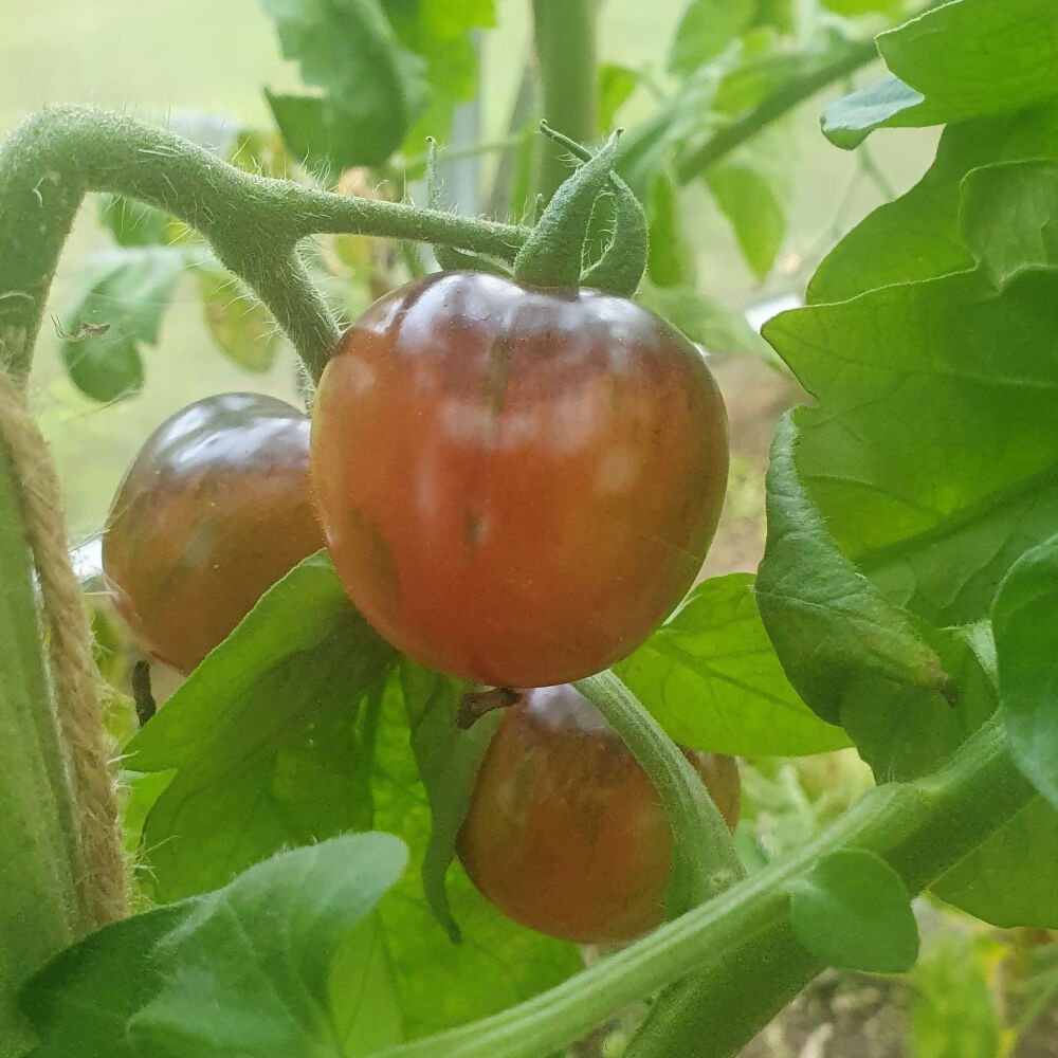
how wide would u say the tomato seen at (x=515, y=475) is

49 millimeters

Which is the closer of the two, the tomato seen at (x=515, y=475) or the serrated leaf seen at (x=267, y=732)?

the tomato

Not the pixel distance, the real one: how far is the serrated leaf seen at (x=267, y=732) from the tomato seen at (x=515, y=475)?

68 millimeters

